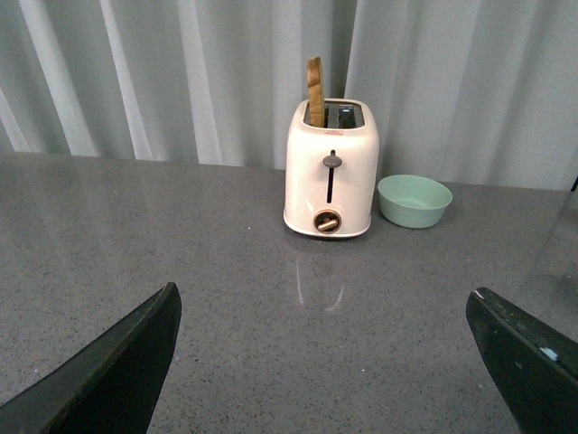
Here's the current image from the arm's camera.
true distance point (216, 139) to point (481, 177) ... 55.0 centimeters
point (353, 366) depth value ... 36.2 centimeters
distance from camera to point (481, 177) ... 73.0 centimeters
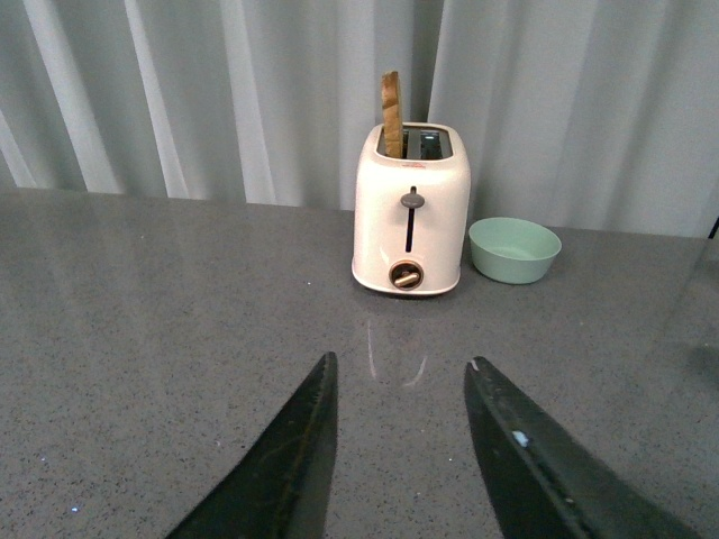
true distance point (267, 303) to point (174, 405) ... 17.1 centimeters
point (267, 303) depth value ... 54.0 centimeters
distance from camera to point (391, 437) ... 37.7 centimeters
